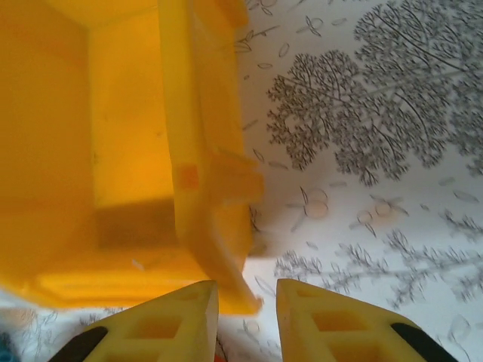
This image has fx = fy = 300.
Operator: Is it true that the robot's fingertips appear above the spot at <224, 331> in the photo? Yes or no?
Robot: Yes.
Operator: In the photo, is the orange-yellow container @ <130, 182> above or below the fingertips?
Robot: Above.
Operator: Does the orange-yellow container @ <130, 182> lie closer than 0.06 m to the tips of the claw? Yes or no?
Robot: No.
